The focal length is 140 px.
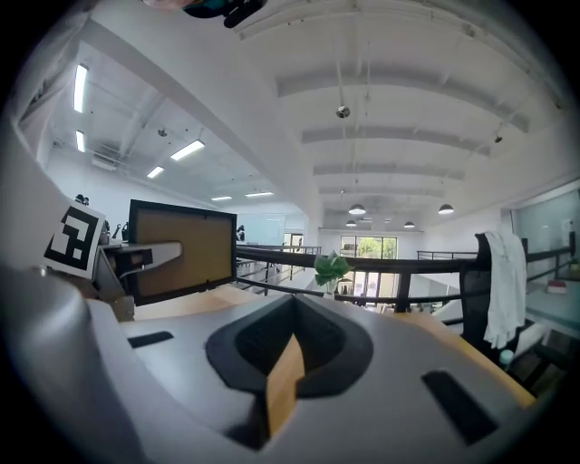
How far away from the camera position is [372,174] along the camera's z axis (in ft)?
13.27

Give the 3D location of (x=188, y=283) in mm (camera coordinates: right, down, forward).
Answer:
(-168, 89, 179)

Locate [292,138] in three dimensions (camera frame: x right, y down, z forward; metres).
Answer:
(-0.015, -2.063, 2.808)

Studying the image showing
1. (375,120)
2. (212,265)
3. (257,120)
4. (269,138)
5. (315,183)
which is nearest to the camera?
(212,265)

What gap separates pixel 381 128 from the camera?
7.943 ft

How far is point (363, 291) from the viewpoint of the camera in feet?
14.44

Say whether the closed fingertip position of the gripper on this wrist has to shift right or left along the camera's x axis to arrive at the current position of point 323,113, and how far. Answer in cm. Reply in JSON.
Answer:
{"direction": "right", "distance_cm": 64.5}

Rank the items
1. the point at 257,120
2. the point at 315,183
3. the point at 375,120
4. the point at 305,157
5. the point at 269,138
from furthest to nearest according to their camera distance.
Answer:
the point at 315,183 → the point at 305,157 → the point at 375,120 → the point at 269,138 → the point at 257,120

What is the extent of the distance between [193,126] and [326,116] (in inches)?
124.29

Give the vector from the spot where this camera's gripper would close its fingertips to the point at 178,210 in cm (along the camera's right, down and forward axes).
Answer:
(-16.7, -7.9, 6.5)

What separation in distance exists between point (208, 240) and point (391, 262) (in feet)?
2.69

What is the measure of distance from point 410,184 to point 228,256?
6161 millimetres

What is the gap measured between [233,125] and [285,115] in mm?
1706

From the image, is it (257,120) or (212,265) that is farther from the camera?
(257,120)

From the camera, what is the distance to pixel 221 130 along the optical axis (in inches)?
46.49

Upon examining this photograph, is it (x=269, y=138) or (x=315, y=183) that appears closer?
(x=269, y=138)

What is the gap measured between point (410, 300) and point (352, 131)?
356.9 cm

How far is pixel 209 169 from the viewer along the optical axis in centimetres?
443.0

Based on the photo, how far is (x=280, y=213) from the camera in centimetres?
593.6

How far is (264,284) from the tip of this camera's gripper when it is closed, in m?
0.83

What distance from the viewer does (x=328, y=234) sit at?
6490 mm

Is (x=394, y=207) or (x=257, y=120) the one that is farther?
(x=394, y=207)

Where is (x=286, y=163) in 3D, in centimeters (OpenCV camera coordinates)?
(-12.4, -131.7, 263.5)

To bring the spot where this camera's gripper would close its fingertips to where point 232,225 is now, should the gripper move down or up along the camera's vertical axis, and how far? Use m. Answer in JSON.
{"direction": "up", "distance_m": 0.059}

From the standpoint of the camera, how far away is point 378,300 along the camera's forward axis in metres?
0.64

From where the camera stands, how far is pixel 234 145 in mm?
1445

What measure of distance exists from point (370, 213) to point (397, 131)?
4.16 meters
